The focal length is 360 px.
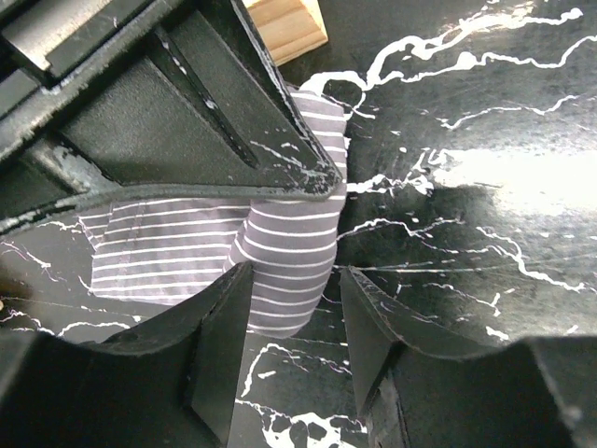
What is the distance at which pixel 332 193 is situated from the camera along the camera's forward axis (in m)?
0.139

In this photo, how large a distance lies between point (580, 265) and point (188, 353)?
14.7 centimetres

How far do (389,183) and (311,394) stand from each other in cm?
11.2

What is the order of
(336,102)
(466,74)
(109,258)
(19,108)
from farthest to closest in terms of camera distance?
(109,258) → (336,102) → (466,74) → (19,108)

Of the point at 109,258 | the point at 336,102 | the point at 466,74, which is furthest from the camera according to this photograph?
the point at 109,258

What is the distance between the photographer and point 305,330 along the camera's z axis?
0.184 m

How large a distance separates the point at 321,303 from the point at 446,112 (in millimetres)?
105

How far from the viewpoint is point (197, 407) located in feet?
0.248

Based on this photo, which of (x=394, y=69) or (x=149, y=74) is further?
(x=394, y=69)

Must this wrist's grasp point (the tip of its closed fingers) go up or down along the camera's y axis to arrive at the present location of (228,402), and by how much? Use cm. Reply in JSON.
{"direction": "down", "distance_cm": 3.5}

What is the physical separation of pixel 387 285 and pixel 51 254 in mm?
236

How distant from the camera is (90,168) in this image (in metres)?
0.086

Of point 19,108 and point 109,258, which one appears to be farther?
point 109,258

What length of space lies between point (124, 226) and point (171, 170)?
12.0 cm

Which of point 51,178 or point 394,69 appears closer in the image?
point 51,178

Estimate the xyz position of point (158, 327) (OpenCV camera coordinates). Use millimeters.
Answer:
(-32, 23, 82)

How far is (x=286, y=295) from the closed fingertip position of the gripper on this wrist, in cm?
1.4

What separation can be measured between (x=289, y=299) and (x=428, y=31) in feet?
0.428

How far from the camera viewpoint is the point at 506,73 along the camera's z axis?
0.476 ft

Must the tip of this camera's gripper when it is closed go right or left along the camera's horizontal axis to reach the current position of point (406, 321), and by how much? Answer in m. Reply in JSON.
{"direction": "right", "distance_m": 0.028}

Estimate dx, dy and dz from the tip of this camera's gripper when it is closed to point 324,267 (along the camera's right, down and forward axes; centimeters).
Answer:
(1.2, -0.2, 0.7)

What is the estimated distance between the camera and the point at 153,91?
0.098 metres

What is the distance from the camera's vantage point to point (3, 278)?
0.925 ft

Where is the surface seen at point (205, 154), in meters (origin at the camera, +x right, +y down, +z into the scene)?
(-0.028, -0.022, 0.109)

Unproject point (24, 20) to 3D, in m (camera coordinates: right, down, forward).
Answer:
(-0.059, -0.045, 0.078)

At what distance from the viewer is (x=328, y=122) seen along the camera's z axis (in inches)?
5.57

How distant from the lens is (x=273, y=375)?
0.632 ft
